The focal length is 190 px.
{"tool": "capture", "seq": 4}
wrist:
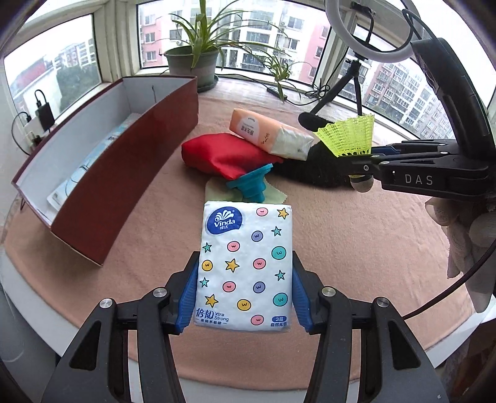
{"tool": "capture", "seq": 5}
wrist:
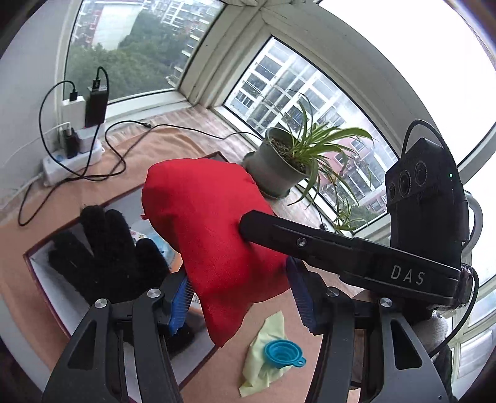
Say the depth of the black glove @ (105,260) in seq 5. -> The camera is 6.2 inches from the black glove @ (105,260) in seq 5.
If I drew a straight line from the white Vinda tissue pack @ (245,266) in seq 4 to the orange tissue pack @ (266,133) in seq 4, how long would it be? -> About 7.2 inches apart.
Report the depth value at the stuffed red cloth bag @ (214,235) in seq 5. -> It's roughly 3.9 inches from the lens.
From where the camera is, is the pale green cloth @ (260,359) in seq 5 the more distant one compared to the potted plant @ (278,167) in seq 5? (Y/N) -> N.
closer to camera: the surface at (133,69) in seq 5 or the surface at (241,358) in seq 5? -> The surface at (241,358) in seq 5, it seems.
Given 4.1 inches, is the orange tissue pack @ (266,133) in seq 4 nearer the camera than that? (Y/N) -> N.
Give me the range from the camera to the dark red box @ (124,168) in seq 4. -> Estimated at 7.4 inches.
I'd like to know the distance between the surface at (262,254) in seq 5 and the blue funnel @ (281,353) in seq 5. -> Best guess: 10.6 inches.
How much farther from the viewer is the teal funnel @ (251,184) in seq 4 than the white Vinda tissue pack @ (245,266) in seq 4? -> Roughly 5.6 inches.
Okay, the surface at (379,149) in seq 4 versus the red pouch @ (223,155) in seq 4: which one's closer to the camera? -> The surface at (379,149) in seq 4 sits closer.
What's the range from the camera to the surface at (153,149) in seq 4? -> Depth: 9.3 inches.
